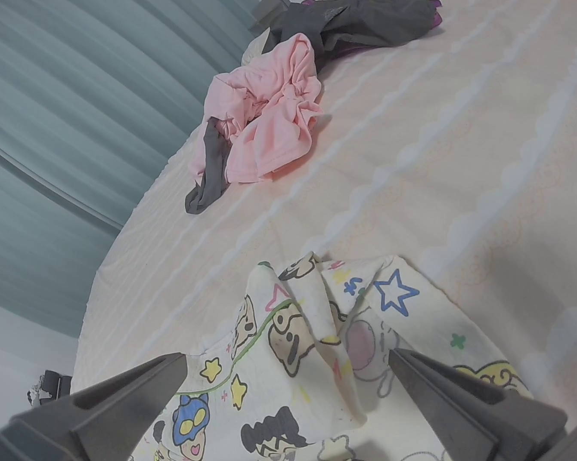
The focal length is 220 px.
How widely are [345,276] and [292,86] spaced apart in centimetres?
32.2

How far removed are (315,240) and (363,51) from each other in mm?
368

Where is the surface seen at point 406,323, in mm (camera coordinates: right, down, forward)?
(64, 49, 107)

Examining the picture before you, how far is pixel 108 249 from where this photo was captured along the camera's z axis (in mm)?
1390

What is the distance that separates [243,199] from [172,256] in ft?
0.576

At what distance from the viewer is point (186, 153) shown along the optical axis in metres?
0.784

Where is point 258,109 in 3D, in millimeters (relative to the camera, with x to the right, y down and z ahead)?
(-51, -213, 364)

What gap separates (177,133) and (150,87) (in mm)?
326

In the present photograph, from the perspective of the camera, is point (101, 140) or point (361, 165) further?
point (101, 140)

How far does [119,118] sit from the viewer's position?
3.452 feet

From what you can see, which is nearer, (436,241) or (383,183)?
(436,241)

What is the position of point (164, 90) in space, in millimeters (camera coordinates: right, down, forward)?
(-723, -841, 1093)

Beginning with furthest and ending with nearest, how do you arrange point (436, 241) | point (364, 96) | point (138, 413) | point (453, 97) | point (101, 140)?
point (101, 140) > point (364, 96) > point (453, 97) > point (436, 241) > point (138, 413)

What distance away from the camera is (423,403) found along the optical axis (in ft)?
0.197

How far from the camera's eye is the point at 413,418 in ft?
0.273

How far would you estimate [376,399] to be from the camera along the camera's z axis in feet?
0.331

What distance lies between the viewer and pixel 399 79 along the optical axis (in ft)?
0.743

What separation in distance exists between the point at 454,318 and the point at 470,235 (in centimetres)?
5.4

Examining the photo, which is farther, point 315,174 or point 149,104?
point 149,104

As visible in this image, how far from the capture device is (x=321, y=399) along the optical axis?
92 millimetres

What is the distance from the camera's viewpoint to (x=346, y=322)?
135 mm

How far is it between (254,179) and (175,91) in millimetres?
1287

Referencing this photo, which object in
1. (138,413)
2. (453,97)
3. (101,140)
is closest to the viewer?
(138,413)
